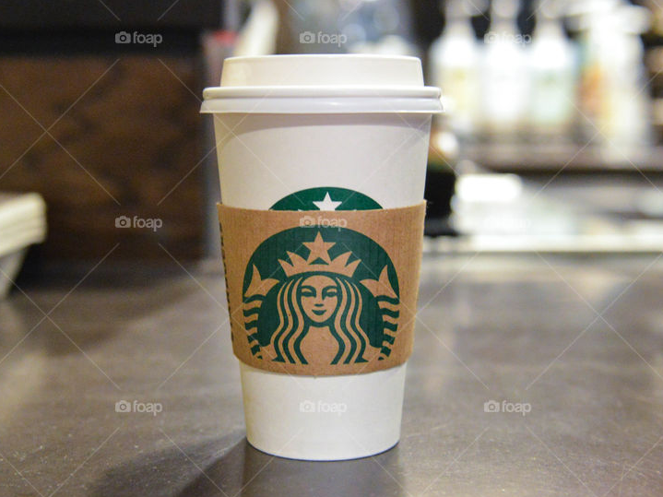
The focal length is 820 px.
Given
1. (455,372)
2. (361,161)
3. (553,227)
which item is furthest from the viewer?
(553,227)

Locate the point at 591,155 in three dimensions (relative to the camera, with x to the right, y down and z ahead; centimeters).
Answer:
(105, -38, 334)

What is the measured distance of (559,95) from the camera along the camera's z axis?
3.47m

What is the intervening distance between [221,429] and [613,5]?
316 centimetres

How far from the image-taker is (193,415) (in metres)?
0.88

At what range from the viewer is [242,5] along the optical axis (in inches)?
109

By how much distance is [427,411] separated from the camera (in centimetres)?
90

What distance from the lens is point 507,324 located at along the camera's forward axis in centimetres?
130

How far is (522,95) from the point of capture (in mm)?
3542

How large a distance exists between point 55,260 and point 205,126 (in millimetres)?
424

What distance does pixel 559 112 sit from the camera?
11.5ft

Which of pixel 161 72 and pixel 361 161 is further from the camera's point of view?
pixel 161 72

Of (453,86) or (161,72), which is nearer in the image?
(161,72)

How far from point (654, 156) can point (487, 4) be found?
1.17 metres

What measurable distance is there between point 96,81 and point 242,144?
103cm

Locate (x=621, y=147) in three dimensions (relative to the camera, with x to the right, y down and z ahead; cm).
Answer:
(125, -44, 355)

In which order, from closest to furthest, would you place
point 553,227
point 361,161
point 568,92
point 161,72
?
point 361,161 < point 161,72 < point 553,227 < point 568,92

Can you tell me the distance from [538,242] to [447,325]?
0.77 meters

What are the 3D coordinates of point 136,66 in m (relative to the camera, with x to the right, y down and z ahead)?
(-0.40, -0.37, 1.67)

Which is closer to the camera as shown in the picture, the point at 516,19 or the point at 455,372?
the point at 455,372

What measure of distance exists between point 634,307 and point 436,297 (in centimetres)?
33

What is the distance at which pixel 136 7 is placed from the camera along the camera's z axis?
5.21 feet

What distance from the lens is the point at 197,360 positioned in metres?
1.08
